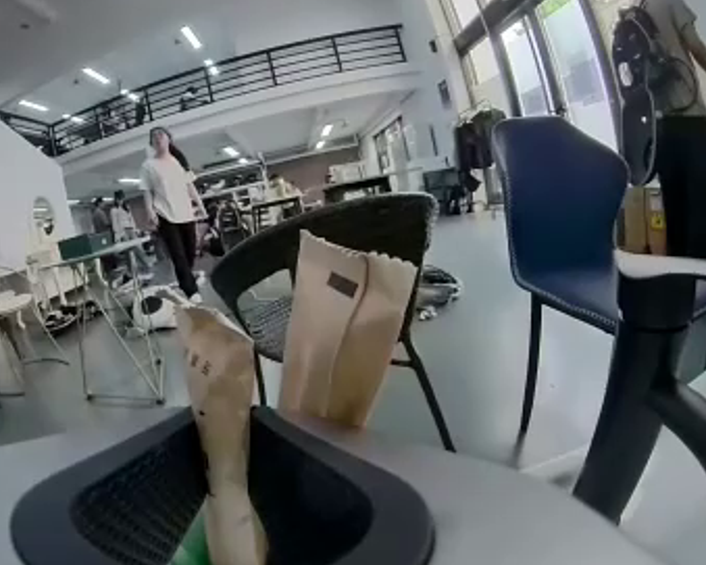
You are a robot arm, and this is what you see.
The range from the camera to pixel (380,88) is 5.09 metres.
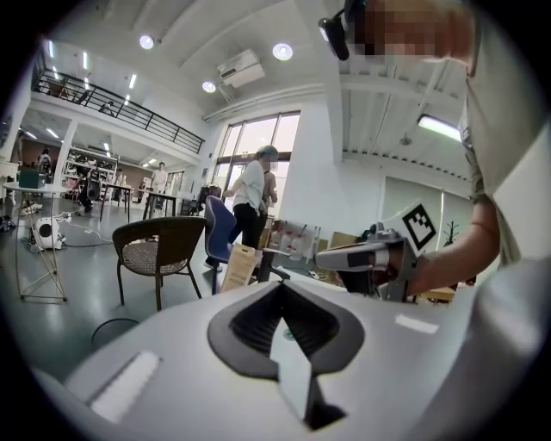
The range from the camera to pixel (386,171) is 2.30 metres.
